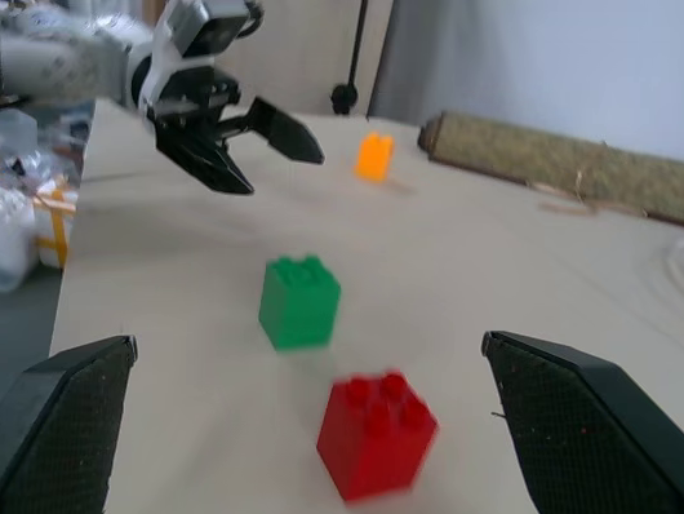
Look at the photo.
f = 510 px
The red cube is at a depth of 187 mm.
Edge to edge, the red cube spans 51 mm.
